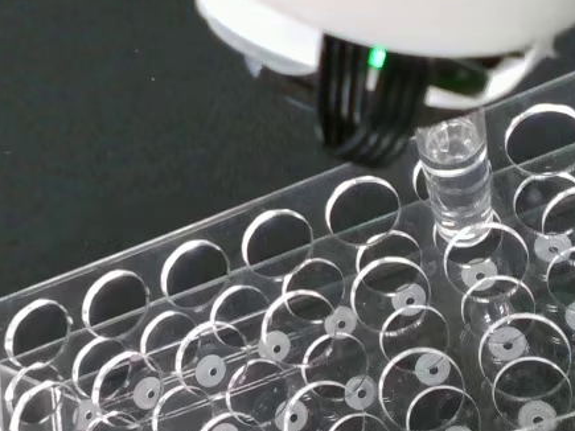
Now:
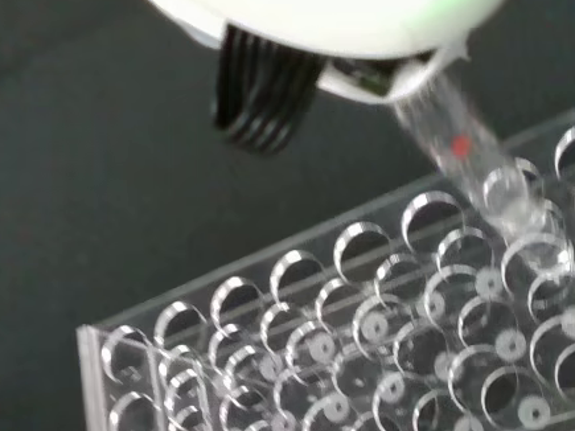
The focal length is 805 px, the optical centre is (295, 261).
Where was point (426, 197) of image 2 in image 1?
[357, 181]
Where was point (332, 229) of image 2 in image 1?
[244, 216]
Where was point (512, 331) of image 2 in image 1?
[434, 352]
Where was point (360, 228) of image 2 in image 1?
[277, 215]
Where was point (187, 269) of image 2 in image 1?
hidden
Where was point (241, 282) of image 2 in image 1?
[126, 276]
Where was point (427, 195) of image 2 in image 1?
[358, 178]
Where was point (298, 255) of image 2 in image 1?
[198, 246]
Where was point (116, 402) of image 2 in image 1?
out of view
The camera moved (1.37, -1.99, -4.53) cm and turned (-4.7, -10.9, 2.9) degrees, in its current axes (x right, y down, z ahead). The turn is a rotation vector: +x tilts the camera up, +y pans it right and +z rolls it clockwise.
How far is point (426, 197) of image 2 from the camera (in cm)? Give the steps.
Match in image 1: (357, 181)
Lens distortion: small
Without the rotation = (357, 181) rotated by (4.7, 10.9, -2.9) degrees = (511, 102)
Disparity in y = 102 - 197 = -95 px
Pixels from centre = 102 - 261 = -159 px
Depth = (focal length · move down - pixels from centre · move ahead) / disparity = (805 · (-1.99) - (-159) · (-4.53)) / (-95) = (-1601.95 - 720.27) / (-95) = -2322.22 / (-95) = 24.4 cm
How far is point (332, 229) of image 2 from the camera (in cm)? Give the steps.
Match in image 1: (244, 216)
Lens distortion: small
Without the rotation = (244, 216) rotated by (4.7, 10.9, -2.9) degrees = (394, 147)
Disparity in y = 147 - 229 = -82 px
Pixels from centre = 147 - 261 = -114 px
Depth = (focal length · move down - pixels from centre · move ahead) / disparity = (805 · (-1.99) - (-114) · (-4.53)) / (-82) = (-1601.95 - 516.42) / (-82) = -2118.37 / (-82) = 25.8 cm
